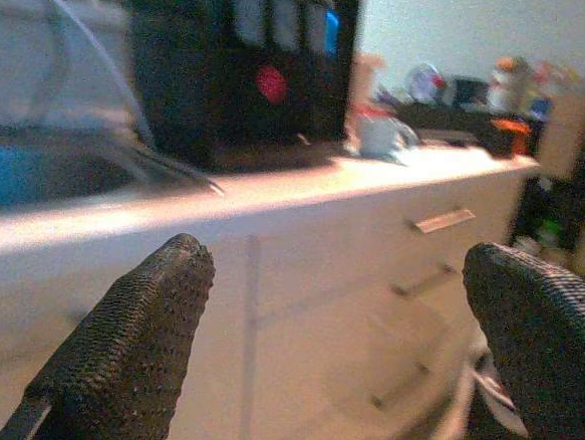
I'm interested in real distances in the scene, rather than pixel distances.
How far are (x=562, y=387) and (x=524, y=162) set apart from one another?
1.047 meters

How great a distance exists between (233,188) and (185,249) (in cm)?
41.8

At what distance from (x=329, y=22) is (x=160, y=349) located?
64.5cm

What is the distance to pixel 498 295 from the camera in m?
0.086

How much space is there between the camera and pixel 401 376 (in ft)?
2.915

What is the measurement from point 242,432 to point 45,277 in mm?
374

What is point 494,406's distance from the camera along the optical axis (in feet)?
3.039

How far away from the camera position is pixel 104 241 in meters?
0.345

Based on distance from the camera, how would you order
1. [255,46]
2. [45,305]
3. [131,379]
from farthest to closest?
[255,46] > [45,305] > [131,379]

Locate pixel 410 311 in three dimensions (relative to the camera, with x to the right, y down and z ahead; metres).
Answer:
(0.237, 0.184, 0.804)

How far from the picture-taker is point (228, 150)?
1.799 feet

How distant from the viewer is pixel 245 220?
0.438m

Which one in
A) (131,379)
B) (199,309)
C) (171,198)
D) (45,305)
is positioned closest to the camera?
(131,379)

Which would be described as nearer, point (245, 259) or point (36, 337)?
point (36, 337)

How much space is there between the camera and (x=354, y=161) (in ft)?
2.449

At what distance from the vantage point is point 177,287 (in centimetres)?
8.2

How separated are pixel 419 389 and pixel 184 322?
105.9 cm

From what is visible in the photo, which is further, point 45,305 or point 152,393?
point 45,305

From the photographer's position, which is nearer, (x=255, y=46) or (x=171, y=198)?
(x=171, y=198)

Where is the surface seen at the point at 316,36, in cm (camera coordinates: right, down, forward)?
(3.7, -27.8, 61.8)

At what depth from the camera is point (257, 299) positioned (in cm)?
49.5

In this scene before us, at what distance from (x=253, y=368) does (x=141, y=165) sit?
1.078 ft

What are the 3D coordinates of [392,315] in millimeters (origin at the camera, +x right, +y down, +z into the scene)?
(189, 181, 758)
